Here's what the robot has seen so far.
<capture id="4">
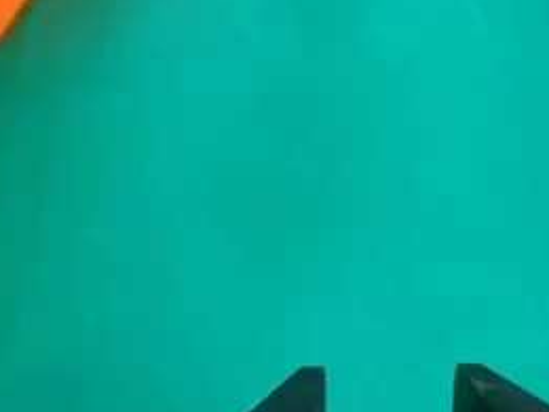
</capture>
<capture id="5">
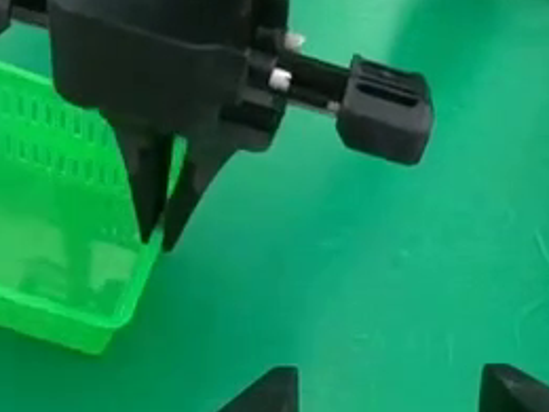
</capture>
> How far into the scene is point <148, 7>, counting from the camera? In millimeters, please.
About 204 mm
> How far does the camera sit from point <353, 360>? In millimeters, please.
About 339 mm
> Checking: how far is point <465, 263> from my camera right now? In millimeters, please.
About 391 mm
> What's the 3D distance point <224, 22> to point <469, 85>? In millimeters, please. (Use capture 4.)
About 120 mm
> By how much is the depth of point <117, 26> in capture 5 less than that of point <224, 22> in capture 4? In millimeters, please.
143 mm
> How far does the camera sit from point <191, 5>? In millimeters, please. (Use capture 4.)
About 345 mm
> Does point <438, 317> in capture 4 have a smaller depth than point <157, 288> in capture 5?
Yep
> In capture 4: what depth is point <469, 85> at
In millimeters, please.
About 322 mm
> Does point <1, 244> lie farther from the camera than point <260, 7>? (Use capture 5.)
Yep
